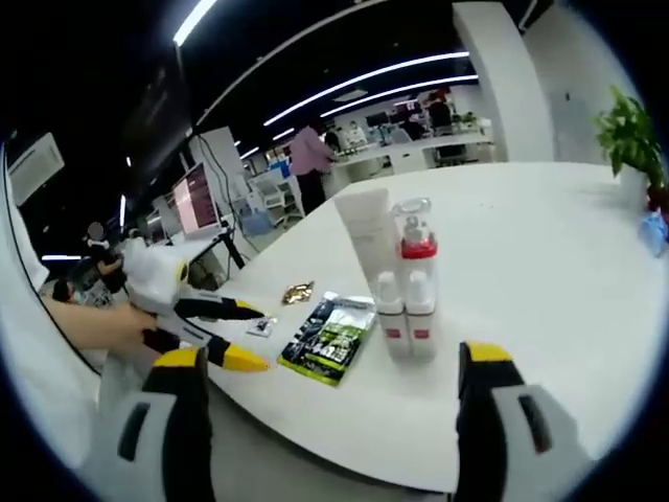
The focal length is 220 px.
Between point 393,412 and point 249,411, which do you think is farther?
point 249,411

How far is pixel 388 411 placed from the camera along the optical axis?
0.176 metres

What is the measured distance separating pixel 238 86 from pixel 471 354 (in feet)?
14.630

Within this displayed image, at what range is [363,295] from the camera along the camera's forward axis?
0.364 metres

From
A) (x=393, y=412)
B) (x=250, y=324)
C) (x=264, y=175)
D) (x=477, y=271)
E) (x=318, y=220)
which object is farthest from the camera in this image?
(x=264, y=175)

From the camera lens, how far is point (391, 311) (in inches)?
7.80

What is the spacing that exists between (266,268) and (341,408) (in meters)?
0.473

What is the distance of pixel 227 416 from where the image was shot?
0.214 m

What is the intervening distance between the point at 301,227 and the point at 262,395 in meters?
0.656

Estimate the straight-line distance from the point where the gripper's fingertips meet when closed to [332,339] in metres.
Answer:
0.181

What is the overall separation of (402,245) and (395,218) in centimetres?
2.8

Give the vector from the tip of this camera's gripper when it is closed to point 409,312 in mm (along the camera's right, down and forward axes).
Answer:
(60, 3, 63)

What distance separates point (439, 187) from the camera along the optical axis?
2.354 feet

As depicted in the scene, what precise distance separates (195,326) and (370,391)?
21.0 cm

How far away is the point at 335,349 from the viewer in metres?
0.276

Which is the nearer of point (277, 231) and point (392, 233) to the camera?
point (392, 233)

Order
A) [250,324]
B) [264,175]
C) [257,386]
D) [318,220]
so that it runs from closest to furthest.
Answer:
[257,386] → [250,324] → [318,220] → [264,175]

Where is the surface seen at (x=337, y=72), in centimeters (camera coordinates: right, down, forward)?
(8.7, -366.6, 343.3)

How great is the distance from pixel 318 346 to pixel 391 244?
180mm

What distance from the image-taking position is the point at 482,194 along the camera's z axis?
0.547 m

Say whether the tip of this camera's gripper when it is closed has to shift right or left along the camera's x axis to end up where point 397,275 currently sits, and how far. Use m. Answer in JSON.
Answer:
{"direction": "right", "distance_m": 0.049}

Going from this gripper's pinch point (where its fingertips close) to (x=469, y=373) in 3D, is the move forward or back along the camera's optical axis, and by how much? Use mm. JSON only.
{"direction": "back", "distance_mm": 63}

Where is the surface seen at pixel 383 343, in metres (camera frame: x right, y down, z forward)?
(0.065, 0.121, 0.261)

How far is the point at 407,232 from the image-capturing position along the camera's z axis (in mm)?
205

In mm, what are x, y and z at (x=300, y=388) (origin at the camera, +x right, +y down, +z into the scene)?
(-41, 176, 237)

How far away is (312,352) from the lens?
0.284m
